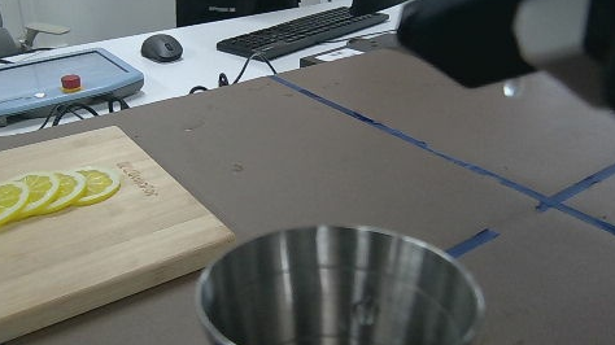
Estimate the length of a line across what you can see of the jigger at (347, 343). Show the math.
Physical size ≈ 4.1 cm
Edges: (212, 343), (469, 343)
Size in the image = 469 − 212 = 257 px
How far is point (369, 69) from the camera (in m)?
0.79
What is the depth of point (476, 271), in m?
0.40
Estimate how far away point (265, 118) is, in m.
0.65
